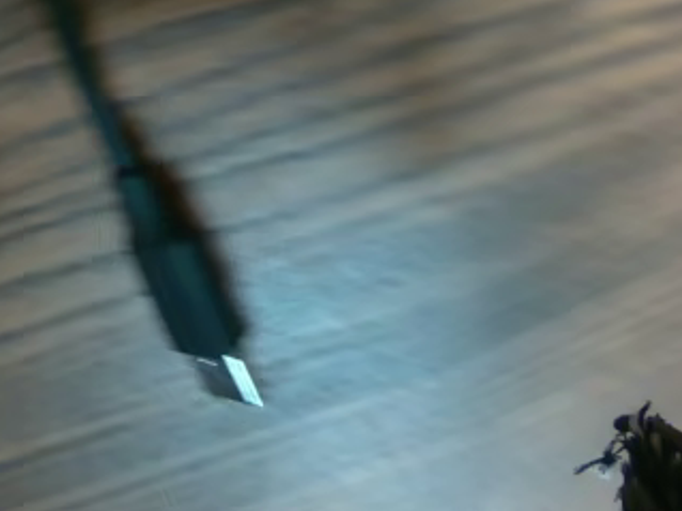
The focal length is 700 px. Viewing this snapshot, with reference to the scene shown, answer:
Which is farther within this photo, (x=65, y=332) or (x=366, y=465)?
(x=366, y=465)

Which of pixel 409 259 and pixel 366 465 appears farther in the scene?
pixel 366 465

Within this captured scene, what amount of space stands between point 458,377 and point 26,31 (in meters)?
0.11

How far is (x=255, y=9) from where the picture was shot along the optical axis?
4.15 inches

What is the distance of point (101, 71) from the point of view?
10.5 centimetres

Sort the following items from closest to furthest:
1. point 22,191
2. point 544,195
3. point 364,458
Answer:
point 22,191
point 544,195
point 364,458

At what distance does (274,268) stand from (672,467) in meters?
0.07

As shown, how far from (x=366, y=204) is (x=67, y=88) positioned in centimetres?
5.5

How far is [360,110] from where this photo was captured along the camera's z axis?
118 millimetres

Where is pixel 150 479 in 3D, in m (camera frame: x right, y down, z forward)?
(-0.041, 0.048, 0.150)

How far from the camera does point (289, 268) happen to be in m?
0.13

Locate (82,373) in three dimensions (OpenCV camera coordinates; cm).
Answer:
(-5.0, 2.3, 13.3)

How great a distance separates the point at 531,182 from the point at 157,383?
8.2 centimetres

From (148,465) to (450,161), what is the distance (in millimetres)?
89

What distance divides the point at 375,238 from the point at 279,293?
0.02m

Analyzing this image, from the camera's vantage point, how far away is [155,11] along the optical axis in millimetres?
102

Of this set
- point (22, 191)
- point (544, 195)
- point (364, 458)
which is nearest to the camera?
point (22, 191)

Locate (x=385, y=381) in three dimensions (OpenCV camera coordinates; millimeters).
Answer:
(9, 26, 150)

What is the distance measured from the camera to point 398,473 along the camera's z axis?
0.540 ft

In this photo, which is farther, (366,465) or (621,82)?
(366,465)

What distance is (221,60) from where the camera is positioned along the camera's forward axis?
108mm

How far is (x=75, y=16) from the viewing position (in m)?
0.10

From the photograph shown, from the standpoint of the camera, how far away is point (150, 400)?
139 millimetres
